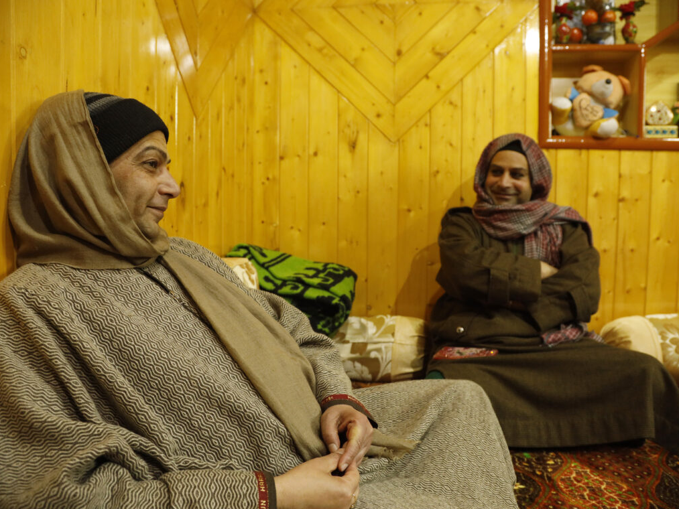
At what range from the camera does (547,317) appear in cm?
209

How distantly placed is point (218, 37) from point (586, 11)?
74.4 inches

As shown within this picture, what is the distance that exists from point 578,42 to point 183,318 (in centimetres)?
261

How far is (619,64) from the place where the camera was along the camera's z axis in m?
2.89

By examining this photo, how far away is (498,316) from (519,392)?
0.31m

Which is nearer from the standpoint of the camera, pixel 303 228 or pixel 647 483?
pixel 647 483

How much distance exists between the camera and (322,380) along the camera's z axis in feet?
3.94

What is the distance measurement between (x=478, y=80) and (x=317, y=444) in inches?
89.7

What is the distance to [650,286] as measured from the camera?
282 cm

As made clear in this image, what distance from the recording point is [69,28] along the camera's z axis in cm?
127

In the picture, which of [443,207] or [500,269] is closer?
[500,269]

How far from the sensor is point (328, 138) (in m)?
2.83

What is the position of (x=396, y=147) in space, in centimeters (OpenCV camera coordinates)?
(30, -57, 281)

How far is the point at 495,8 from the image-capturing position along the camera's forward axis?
8.92ft

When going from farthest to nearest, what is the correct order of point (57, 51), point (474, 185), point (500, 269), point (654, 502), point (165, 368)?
point (474, 185), point (500, 269), point (654, 502), point (57, 51), point (165, 368)

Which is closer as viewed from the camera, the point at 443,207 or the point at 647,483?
the point at 647,483

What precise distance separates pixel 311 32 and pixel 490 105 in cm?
102

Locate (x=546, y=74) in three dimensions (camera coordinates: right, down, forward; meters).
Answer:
(1.06, -0.92, 2.69)

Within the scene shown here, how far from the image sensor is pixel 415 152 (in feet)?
9.22

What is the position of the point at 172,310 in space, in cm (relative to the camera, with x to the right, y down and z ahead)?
(-33, 11, 106)

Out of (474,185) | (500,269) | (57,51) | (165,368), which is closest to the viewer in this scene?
(165,368)

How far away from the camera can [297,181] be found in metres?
2.86

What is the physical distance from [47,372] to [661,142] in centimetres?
294
